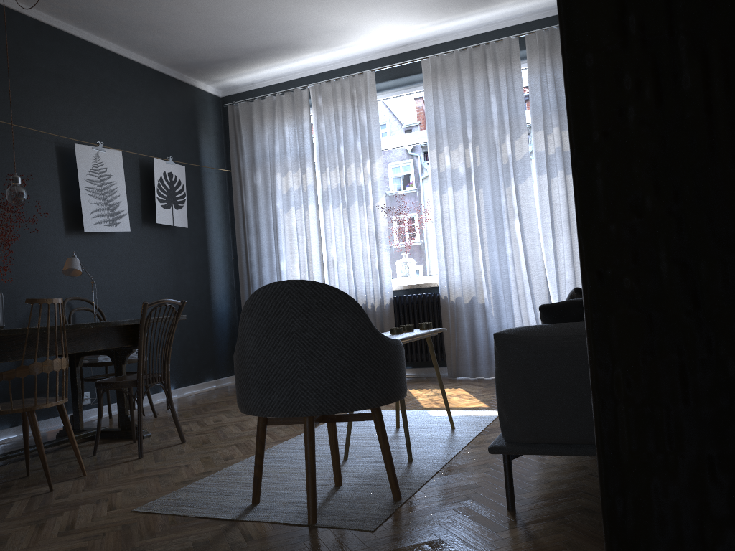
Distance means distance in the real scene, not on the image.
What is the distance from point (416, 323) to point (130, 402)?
8.70 ft

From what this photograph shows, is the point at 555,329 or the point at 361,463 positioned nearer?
the point at 555,329

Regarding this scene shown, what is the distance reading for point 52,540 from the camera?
7.04 ft

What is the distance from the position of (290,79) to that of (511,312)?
315 centimetres

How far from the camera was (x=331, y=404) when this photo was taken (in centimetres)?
211

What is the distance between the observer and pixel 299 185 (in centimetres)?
608

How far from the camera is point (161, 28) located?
198 inches

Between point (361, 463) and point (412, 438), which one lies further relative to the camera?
point (412, 438)

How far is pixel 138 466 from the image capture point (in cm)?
312

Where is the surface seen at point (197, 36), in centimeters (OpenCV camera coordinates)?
(-140, -205, 524)

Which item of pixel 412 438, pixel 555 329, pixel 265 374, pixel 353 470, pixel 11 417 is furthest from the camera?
pixel 11 417

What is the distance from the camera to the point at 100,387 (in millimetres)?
3416

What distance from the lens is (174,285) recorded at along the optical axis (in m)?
5.72

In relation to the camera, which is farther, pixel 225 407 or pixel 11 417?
pixel 225 407

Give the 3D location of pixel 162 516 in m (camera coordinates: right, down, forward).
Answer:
(-0.74, 0.84, 2.30)

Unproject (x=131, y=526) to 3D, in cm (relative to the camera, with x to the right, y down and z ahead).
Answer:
(-82, 84, 222)

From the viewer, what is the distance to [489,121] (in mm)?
5247

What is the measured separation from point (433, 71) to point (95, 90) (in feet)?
9.07

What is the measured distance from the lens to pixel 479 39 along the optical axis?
18.1 feet

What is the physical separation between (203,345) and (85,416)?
4.90 ft

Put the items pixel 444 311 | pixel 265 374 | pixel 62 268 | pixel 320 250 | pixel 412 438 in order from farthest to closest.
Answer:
pixel 320 250 > pixel 444 311 > pixel 62 268 > pixel 412 438 > pixel 265 374

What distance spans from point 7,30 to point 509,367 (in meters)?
4.29

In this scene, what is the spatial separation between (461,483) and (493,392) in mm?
2197
